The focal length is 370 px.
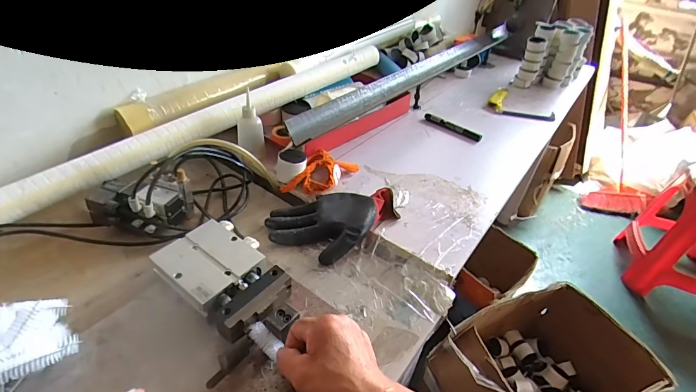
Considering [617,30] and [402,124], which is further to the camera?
[617,30]

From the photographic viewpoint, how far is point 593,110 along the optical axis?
1938 millimetres

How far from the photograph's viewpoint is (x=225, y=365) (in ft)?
1.279

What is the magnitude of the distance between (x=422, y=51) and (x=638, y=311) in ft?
4.424

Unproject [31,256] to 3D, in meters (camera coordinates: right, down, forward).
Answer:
(-0.448, 0.086, 0.525)

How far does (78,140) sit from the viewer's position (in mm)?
627

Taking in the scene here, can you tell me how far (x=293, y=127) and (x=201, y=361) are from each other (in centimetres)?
38.1

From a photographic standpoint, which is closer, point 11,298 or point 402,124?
point 11,298

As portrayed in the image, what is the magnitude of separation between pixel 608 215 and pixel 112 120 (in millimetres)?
2135

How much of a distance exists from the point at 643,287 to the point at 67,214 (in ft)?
6.141

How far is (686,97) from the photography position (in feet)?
6.591

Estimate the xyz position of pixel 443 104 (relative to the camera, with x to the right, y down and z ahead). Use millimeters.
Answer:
(257, -246, 995)

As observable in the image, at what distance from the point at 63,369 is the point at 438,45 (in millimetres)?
1274

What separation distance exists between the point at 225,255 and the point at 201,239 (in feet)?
0.152

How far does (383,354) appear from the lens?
443 mm

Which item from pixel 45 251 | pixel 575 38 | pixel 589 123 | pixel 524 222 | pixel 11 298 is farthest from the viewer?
pixel 589 123

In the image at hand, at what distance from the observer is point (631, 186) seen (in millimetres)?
1980

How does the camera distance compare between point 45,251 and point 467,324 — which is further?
point 467,324

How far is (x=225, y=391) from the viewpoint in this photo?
383 mm

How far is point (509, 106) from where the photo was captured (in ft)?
3.478

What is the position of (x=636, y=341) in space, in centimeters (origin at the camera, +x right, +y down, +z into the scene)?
(69.8, 35.0, 89.4)

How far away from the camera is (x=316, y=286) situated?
514 mm

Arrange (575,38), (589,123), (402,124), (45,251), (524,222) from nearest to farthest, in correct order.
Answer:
(45,251), (402,124), (575,38), (524,222), (589,123)
